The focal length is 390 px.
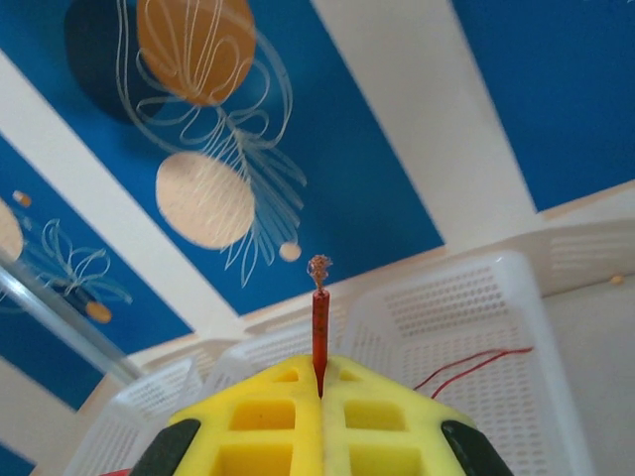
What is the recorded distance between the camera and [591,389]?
434 mm

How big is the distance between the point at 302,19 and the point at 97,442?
33.31 inches

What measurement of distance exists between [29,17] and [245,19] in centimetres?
30.3

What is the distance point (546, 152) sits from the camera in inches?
18.31

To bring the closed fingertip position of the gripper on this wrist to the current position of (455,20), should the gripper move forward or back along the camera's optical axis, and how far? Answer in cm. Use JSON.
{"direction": "forward", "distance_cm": 31.6}

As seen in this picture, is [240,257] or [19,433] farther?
[19,433]

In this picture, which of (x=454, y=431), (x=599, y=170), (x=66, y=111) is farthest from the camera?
(x=66, y=111)

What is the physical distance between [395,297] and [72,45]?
0.576 m

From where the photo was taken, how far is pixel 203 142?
22.01 inches

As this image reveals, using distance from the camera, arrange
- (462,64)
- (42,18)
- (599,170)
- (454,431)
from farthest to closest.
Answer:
(42,18), (599,170), (462,64), (454,431)

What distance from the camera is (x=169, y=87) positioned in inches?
20.60

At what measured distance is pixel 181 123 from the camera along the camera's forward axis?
0.550 metres

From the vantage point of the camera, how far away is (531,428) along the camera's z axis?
42.4 centimetres

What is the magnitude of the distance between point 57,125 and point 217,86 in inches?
11.33

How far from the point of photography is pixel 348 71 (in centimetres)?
46.3

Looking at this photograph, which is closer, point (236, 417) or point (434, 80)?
point (236, 417)

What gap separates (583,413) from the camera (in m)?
0.422

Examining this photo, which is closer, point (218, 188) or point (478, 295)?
point (478, 295)

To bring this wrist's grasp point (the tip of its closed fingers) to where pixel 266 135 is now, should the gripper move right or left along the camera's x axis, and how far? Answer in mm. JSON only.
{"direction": "left", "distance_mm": 68}

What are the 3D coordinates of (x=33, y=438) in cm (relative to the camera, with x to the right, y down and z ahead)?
(-55.2, 39.3, 75.6)

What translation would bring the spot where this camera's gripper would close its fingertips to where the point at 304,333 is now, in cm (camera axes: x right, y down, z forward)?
(-2.1, 12.8, 56.3)

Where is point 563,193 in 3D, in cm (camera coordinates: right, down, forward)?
(31.4, -5.6, 49.0)

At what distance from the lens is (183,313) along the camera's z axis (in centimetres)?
79.3

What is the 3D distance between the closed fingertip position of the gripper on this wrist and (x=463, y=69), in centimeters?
43.9

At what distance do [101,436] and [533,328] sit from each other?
820mm

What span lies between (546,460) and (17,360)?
923 millimetres

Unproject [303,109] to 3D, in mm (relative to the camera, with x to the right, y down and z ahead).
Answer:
(-16, -165, 501)
